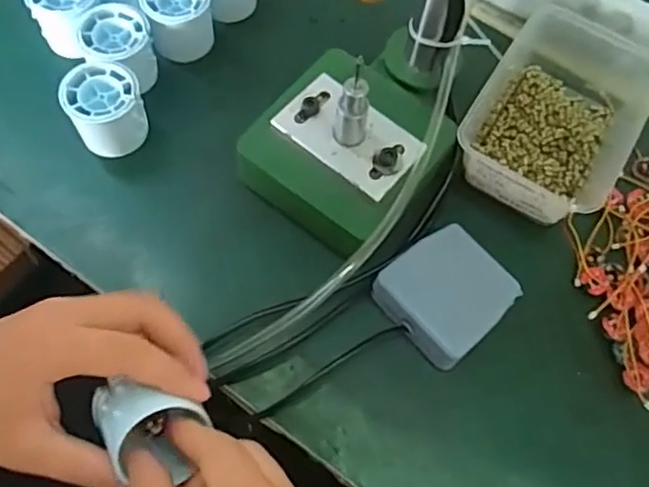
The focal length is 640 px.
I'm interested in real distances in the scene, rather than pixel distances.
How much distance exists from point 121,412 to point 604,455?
31.6 cm

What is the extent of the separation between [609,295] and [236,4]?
0.386 m

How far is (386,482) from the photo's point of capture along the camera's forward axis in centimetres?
42.3

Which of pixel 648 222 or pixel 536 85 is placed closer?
pixel 648 222

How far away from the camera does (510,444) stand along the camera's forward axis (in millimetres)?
440

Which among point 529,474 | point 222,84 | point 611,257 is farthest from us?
point 222,84

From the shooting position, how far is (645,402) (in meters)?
0.435

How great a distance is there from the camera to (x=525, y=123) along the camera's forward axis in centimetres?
52.4

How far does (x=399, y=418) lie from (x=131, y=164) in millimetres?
281

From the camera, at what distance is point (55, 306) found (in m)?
0.351

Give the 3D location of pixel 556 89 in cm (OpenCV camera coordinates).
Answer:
(20.3, -13.4, 54.5)

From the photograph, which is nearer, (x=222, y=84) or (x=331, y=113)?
(x=331, y=113)

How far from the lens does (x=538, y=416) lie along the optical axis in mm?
445

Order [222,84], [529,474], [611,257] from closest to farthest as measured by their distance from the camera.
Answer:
[529,474], [611,257], [222,84]

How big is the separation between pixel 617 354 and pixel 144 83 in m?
0.417

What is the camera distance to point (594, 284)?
18.47 inches

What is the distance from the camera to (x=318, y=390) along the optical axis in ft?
1.433

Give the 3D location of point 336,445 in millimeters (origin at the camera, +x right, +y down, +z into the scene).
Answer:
(8, 134, 428)

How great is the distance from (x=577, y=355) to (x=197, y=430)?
0.914ft

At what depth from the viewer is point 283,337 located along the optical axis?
0.437 meters

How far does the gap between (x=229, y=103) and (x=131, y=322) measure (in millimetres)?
239

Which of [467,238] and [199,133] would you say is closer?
[467,238]

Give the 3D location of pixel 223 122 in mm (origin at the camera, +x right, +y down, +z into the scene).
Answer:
(-82, -98, 517)
